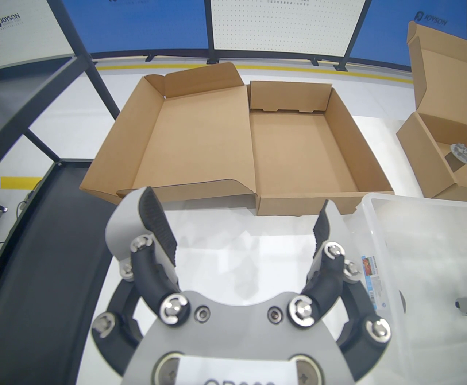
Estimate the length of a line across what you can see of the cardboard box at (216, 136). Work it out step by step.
Actual size ≈ 46.0 cm
Endpoints: (112, 128), (370, 149)
Apparent size = √((370 − 112)² + (149 − 128)²) = 259 px
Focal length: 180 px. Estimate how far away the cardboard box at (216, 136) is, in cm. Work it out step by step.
Depth = focal length × actual size ÷ apparent size = 180 × 46.0 ÷ 259 = 32.0 cm
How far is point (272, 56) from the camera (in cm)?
156.7
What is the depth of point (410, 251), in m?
0.28
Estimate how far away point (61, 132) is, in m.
1.08
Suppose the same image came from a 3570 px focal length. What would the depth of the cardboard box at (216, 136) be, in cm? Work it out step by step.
Depth = focal length × actual size ÷ apparent size = 3570 × 46.0 ÷ 259 = 634.1 cm
